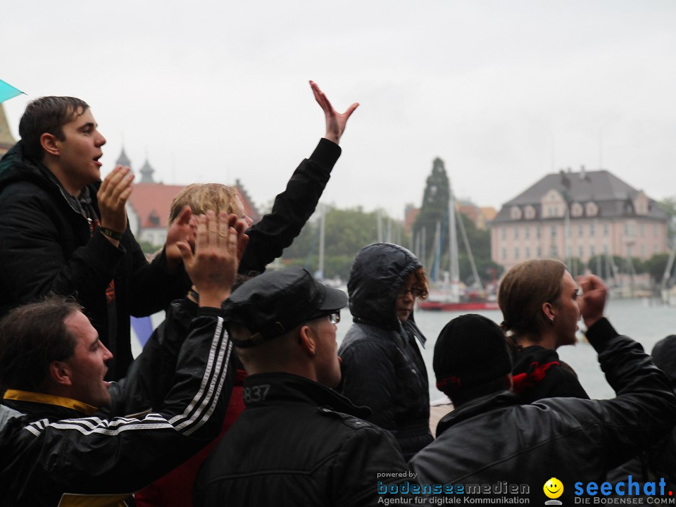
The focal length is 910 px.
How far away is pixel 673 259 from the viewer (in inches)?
3110

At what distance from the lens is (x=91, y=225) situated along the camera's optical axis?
11.4 feet

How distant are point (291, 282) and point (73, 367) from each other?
74 cm

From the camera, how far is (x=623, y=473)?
4086mm

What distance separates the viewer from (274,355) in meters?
2.45

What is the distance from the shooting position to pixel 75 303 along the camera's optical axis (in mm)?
2838

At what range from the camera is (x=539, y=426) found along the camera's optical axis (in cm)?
276

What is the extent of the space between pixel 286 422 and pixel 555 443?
889mm

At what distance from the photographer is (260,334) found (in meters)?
2.43

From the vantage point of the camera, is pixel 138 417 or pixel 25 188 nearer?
pixel 138 417

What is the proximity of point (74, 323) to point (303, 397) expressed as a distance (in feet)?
2.56

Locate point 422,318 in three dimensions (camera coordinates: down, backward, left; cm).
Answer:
(460, -6439, -599)

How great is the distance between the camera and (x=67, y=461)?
242 centimetres

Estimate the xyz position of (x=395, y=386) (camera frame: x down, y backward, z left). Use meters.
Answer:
(0.57, -3.92, -0.25)

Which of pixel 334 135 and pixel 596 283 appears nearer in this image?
pixel 596 283

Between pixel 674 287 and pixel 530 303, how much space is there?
7979 centimetres

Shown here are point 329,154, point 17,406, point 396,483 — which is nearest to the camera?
point 396,483

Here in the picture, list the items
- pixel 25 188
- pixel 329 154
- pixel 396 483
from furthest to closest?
pixel 329 154 > pixel 25 188 > pixel 396 483

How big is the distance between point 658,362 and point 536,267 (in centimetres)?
82

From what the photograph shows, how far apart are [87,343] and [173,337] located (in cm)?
26

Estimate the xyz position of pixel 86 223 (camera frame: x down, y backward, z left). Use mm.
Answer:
(-111, -3373, 936)

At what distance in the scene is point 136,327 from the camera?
8.64 m

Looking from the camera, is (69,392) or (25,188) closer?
(69,392)
